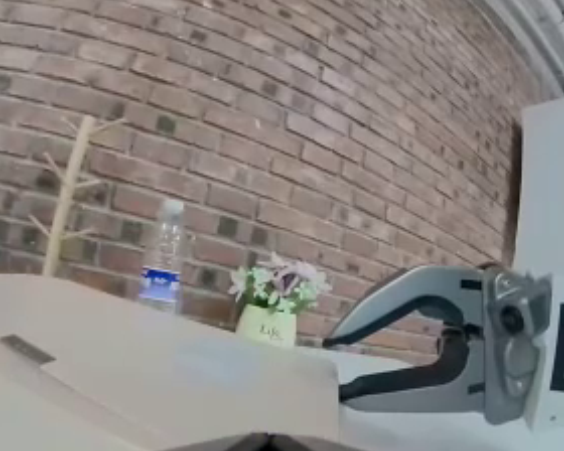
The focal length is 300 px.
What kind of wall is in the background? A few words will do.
A reddish-brown brick wall
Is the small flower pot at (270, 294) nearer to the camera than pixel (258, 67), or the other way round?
The small flower pot at (270, 294).
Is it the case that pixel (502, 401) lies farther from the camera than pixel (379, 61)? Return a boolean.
False
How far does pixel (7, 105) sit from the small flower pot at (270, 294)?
Roughly 26.2 in.
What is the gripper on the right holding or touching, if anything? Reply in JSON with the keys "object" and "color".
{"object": "large flat-looking object with a rounded corner", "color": "white"}
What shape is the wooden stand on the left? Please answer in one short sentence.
It is an upright pole with short pegs branching out like a small tree.
